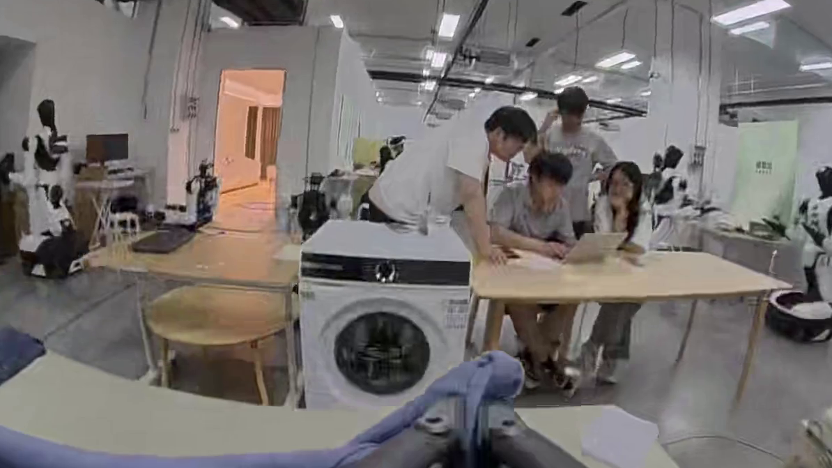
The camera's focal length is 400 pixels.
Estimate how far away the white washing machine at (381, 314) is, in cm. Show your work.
Real span ≈ 57.5 cm
Edge pixels: (301, 314), (467, 314)
Apparent span = 467 − 301 = 166 px
Distance = focal length × real span / apparent span = 400 × 57.5 / 166 = 138.6 cm
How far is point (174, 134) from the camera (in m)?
4.70
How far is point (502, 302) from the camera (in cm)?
133.8
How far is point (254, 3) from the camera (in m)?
4.34
